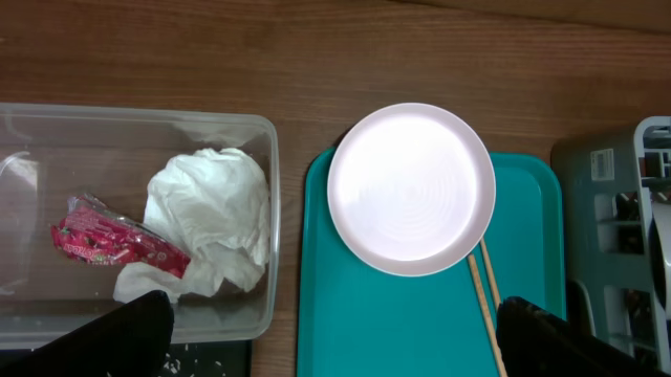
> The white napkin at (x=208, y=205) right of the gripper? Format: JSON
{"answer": false}
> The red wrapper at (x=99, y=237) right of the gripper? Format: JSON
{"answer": false}
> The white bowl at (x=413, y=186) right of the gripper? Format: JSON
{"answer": true}
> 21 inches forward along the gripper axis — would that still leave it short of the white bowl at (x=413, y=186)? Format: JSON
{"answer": false}
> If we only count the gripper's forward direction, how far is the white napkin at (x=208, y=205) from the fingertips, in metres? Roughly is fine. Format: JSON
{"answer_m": 0.23}
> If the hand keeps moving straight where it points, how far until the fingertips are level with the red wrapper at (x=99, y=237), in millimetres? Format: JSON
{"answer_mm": 199}
